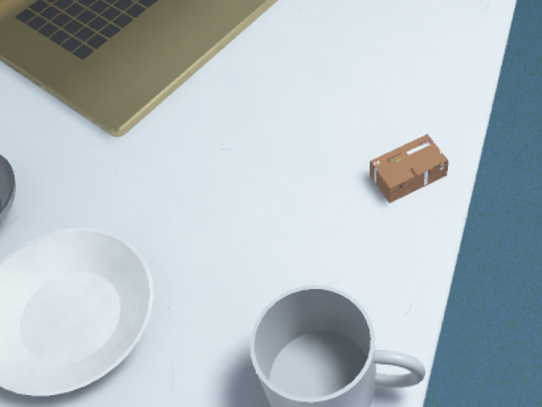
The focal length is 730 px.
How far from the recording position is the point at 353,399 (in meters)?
0.501

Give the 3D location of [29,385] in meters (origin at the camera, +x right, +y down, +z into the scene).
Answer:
(-0.186, 0.142, 0.582)

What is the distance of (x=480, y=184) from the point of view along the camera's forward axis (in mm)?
1769

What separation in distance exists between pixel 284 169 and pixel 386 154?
0.099 meters

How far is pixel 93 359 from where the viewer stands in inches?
23.55

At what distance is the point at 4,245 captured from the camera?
683mm

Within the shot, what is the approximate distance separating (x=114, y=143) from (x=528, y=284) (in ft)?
3.822

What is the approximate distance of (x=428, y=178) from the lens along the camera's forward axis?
649mm

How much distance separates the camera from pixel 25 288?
645mm

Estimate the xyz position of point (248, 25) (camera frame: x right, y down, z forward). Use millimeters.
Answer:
(-23, -191, 800)

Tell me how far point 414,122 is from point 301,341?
250 millimetres

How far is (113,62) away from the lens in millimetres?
780

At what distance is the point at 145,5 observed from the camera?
823mm

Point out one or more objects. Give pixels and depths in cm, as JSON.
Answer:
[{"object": "box", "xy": [408, 169], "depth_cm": 64.1}]
